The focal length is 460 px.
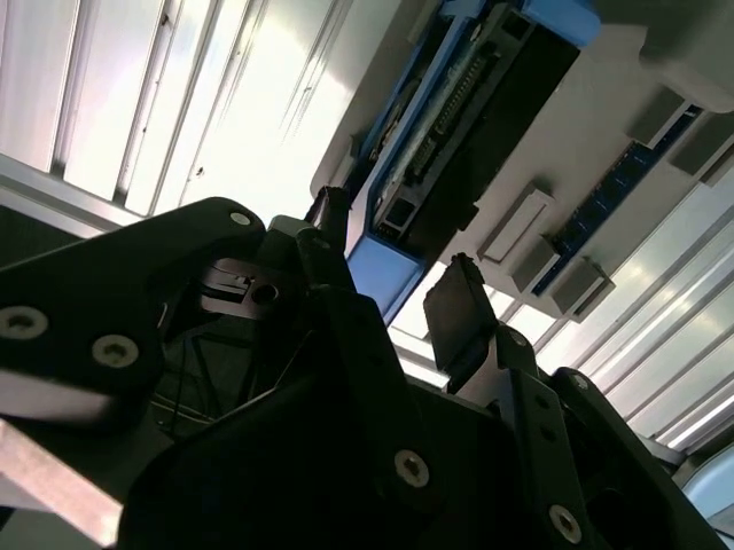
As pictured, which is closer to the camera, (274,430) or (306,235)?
(274,430)

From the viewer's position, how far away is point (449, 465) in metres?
0.077

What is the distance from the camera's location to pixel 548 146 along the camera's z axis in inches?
10.50

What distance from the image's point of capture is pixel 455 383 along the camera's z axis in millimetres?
122

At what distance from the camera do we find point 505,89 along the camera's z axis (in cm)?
11.4

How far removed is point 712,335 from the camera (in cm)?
34.6

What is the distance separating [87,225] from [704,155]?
38.0 centimetres

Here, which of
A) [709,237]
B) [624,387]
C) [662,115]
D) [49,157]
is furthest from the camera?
[624,387]

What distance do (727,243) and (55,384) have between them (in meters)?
0.383

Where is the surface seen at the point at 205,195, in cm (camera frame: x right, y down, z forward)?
(-10.4, -5.1, 29.6)

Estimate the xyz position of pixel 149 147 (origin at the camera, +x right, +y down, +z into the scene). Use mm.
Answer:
(-133, -78, 280)

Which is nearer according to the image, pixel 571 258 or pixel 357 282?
pixel 357 282

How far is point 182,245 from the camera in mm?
87

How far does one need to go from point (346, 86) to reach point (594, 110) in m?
0.142

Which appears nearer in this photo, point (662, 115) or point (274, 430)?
point (274, 430)

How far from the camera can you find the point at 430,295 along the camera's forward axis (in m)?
0.157

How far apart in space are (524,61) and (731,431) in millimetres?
443

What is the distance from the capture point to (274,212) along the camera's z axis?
30.1 cm

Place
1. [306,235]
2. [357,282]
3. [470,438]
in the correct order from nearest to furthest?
[470,438]
[306,235]
[357,282]

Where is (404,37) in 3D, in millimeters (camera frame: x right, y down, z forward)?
(21, -127, 243)

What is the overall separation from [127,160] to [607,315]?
35.1 centimetres

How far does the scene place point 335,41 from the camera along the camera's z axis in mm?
249

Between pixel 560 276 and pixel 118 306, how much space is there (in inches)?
11.68
